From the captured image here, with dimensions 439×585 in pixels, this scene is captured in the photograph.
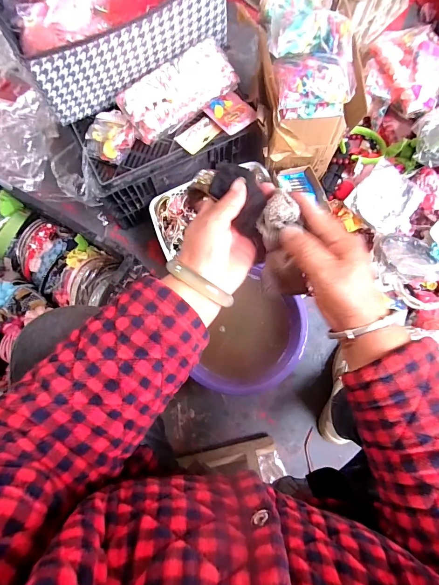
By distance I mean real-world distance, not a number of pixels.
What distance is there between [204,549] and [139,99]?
0.694m

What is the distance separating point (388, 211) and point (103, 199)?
0.691m

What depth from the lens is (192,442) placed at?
75.6cm

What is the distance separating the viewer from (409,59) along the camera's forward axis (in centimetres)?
82.3

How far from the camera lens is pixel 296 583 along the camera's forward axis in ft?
0.623

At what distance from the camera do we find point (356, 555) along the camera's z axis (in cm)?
22.1

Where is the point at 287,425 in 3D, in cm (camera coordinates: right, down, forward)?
(15.9, 31.4, 75.6)

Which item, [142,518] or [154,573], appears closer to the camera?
[154,573]

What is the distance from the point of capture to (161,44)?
61.2cm

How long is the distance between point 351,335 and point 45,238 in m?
0.628

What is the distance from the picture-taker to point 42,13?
1.827ft

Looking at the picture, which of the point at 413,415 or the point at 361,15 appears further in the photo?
the point at 361,15

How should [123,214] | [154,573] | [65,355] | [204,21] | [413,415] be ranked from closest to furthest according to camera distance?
1. [154,573]
2. [413,415]
3. [65,355]
4. [204,21]
5. [123,214]

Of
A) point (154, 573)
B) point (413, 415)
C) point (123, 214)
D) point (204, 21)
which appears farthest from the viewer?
point (123, 214)

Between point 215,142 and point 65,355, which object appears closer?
point 65,355

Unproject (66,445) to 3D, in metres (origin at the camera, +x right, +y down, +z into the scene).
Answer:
(-0.117, 0.117, 0.247)

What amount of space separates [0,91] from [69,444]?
1091 millimetres

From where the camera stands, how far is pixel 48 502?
0.721 feet

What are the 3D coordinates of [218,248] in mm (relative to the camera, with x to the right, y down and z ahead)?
(-1, -41, 301)

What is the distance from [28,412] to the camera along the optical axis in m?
0.247

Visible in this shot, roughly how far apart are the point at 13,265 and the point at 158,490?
64.2 centimetres

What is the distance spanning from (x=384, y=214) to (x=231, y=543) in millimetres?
816

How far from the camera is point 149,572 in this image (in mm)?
174
